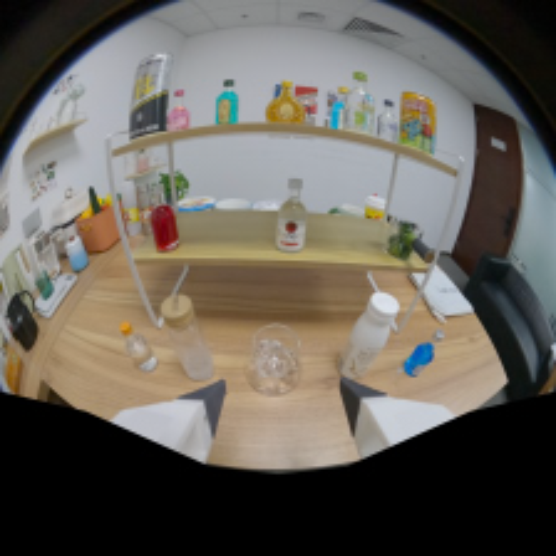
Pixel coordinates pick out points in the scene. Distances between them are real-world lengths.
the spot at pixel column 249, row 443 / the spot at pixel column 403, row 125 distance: 46 cm
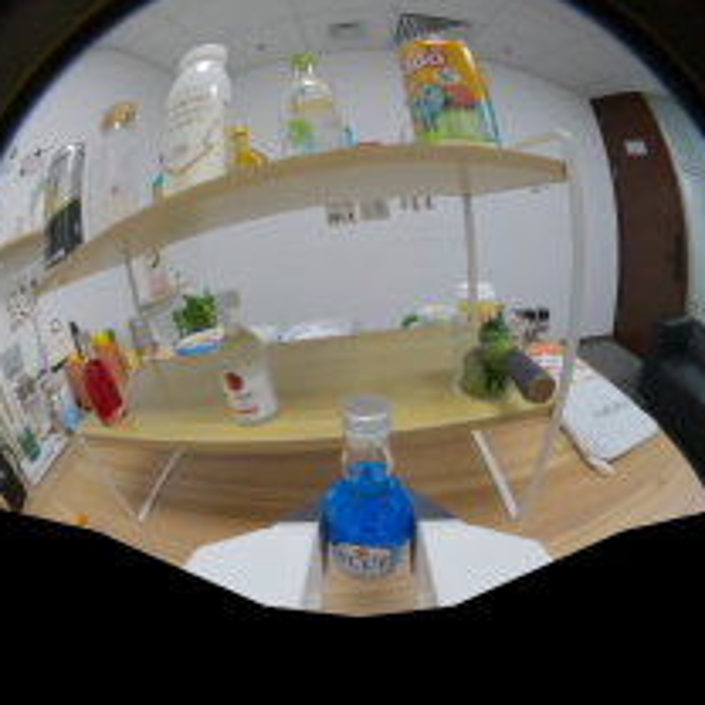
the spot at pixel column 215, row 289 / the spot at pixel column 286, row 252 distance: 61 cm
